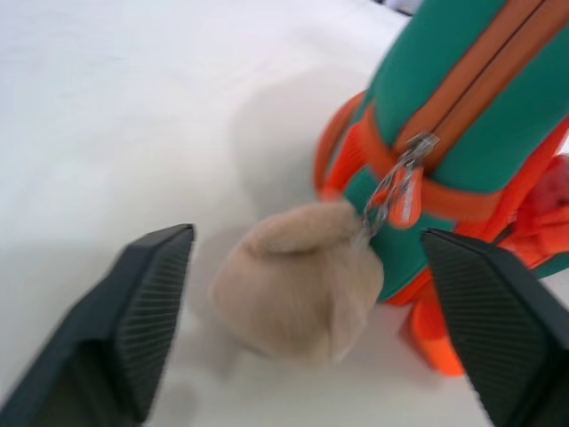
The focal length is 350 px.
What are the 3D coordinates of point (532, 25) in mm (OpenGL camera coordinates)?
(61, 47, -86)

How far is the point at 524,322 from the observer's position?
62 mm

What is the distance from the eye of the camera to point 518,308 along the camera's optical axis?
63 mm

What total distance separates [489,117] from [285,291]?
0.265 ft

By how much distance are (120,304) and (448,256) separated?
0.08 metres

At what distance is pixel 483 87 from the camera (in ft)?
0.32

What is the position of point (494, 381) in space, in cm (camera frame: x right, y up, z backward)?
(4.2, -3.3, -6.9)

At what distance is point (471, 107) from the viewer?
0.10 metres

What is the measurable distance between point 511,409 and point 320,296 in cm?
5.9

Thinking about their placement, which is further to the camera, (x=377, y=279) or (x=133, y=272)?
(x=377, y=279)

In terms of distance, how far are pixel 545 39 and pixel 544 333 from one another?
7.2 centimetres

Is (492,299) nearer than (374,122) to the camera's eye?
Yes

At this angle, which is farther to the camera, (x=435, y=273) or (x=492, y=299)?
(x=435, y=273)

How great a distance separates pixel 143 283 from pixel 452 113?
0.315ft

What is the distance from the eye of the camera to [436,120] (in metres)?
0.11

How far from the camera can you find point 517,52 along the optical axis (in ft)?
0.29

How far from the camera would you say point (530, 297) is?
0.06 meters

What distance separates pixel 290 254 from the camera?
0.12 meters

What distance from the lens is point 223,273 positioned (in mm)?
124

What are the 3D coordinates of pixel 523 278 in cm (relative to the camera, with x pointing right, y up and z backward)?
(4.7, -1.3, -6.8)
